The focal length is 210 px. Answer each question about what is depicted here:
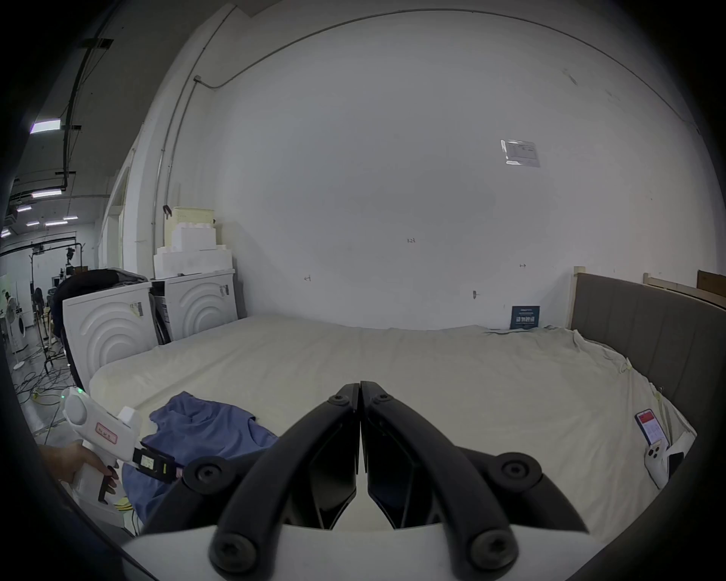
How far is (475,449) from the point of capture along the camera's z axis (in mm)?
313

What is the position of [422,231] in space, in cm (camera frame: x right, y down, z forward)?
(30.8, -30.9, 106.5)

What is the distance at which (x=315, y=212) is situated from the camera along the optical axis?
1238 millimetres

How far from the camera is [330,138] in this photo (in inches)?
44.43

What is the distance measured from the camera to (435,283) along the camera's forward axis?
1084 millimetres

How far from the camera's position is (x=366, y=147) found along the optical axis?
3.523 ft

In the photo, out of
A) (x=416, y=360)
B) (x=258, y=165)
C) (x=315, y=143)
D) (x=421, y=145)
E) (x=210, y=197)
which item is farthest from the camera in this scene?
(x=210, y=197)

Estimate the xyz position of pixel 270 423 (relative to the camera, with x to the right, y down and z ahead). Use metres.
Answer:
(-0.221, 0.314, 0.418)

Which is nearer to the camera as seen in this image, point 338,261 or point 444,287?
point 444,287

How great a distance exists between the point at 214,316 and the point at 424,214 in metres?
1.45

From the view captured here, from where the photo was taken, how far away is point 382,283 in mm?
1174

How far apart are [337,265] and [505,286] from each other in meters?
0.95

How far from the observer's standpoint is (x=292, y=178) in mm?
1253

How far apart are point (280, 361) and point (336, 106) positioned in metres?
1.53

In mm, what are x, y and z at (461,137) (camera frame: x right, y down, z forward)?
(534, -837, 901)

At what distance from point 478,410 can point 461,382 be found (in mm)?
131

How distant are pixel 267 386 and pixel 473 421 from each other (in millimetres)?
568

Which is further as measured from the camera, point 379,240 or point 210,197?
point 210,197

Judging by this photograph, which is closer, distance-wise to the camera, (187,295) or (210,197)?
(187,295)

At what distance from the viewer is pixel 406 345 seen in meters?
0.87

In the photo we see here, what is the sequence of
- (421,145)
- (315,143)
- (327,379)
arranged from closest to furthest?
(327,379) → (421,145) → (315,143)

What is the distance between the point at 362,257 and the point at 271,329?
64.7 cm

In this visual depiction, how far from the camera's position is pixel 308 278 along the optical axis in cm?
132.0
